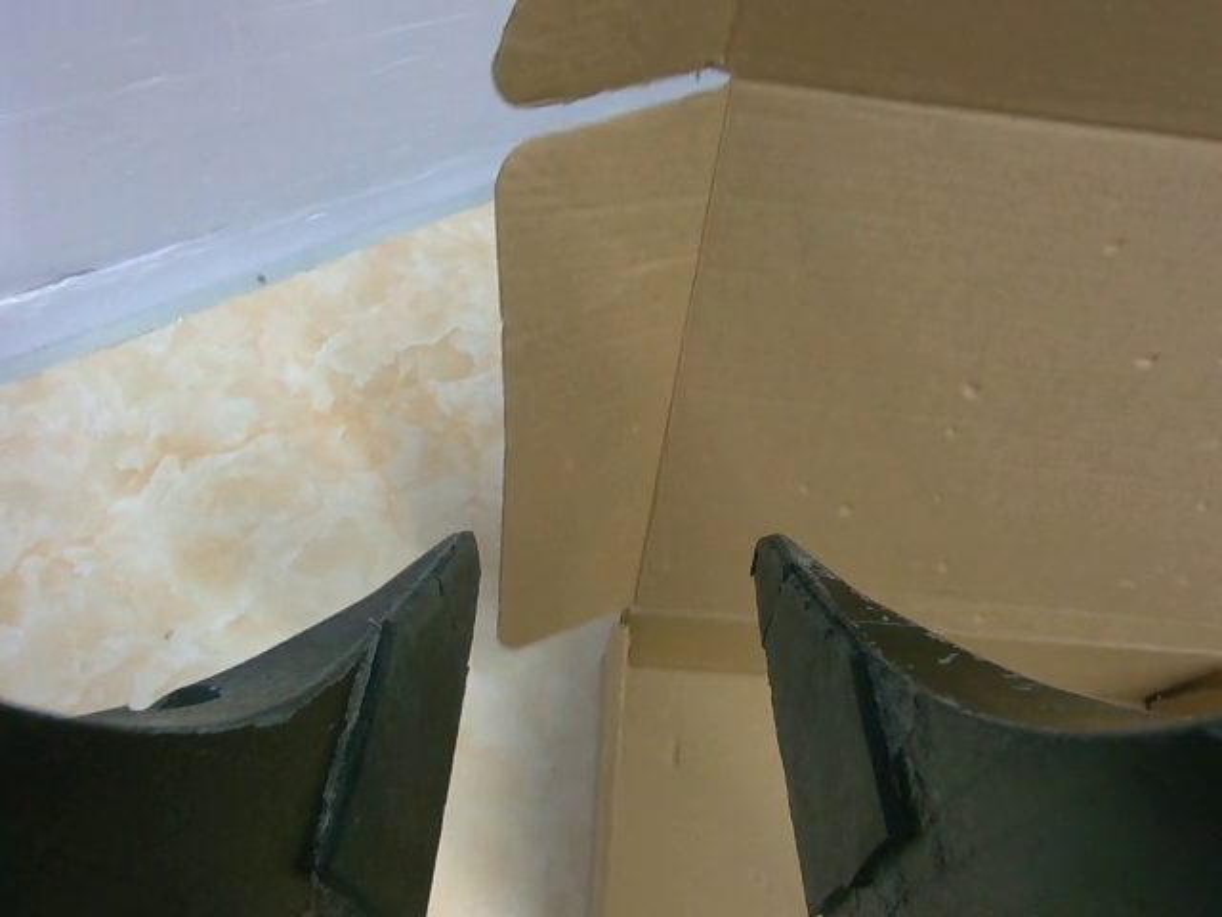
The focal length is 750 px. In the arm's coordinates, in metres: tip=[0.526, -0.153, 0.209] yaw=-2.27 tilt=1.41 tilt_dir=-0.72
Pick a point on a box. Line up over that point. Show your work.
Box: pixel (871, 300)
Where the gripper would land: (547, 733)
Error right in the image ≈ 0.060 m
Error up in the image ≈ 0.069 m
Image right, in the arm's axes = (cos(yaw), sin(yaw)) = (cos(-2.27), sin(-2.27)) = (-0.644, -0.765)
Image up, in the arm's axes = (-sin(yaw), cos(yaw)) = (0.765, -0.644)
Move = error right · image right + error up · image up = 0.060 · (-0.644, -0.765) + 0.069 · (0.765, -0.644) = (0.014, -0.090) m
Goal = tip + move = (0.526, -0.153) + (0.014, -0.090) = (0.540, -0.243) m
Distance to move = √(0.014² + (-0.090)²) = 0.091 m
Already lined up (within 0.02 m)? 0.091 ≥ 0.02, so no
